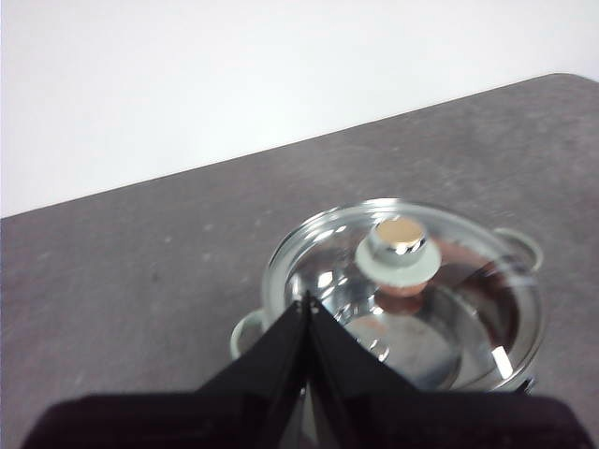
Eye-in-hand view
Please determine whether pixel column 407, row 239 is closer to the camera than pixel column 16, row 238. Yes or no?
Yes

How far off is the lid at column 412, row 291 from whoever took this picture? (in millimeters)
Roughly 345 mm from the viewpoint.

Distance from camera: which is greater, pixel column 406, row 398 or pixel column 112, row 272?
Pixel column 112, row 272, by depth.

